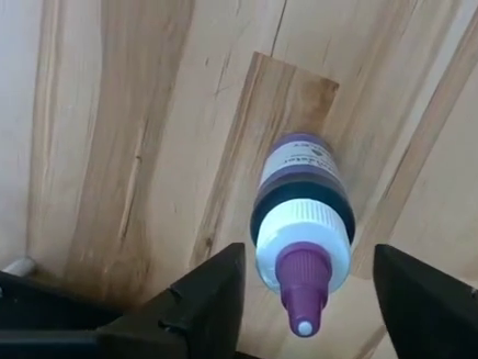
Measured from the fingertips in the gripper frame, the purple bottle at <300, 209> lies 0.005 m left, 0.019 m up and 0.004 m back.
